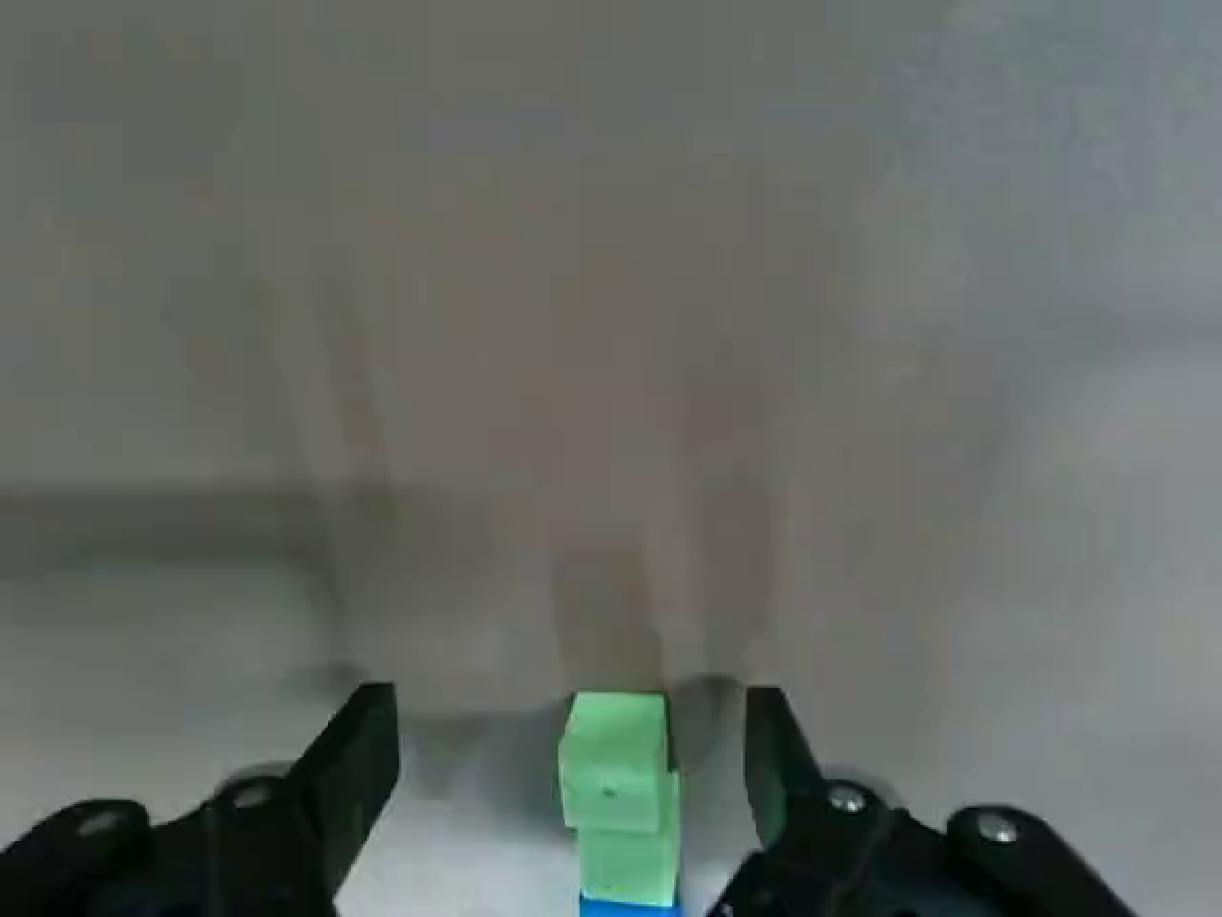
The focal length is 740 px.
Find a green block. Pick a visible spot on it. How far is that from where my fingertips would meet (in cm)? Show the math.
Where the fingertips would meet: at (575, 709), depth ≈ 15.6 cm
Green block: at (613, 746), depth ≈ 14.8 cm
Ahead = object depth - fingertip depth = 14.8 - 15.6 = -0.8 cm
Right of the fingertips ≈ 0.8 cm
Down from the fingertips ≈ 0.5 cm
Total distance = √(ahead² + right² + down²) = √((-0.8)² + 0.8² + 0.5²) = 1.2 cm
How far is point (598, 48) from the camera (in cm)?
12.3
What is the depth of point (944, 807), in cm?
16.1
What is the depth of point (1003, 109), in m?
0.118
